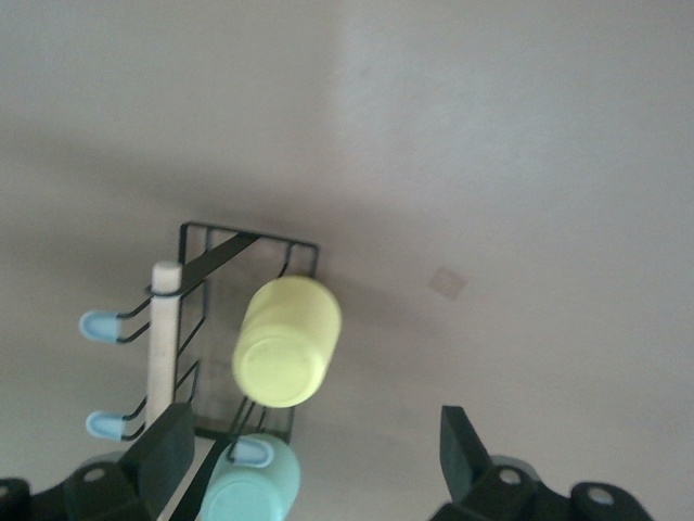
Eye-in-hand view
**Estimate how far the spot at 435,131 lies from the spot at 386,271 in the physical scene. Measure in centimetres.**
13.2 centimetres

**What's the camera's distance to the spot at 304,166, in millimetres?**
378 millimetres

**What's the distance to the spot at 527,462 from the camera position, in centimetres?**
43.4 centimetres

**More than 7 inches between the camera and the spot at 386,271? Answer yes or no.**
yes

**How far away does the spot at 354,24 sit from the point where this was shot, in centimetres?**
34.6 centimetres

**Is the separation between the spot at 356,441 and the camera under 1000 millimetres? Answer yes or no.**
yes

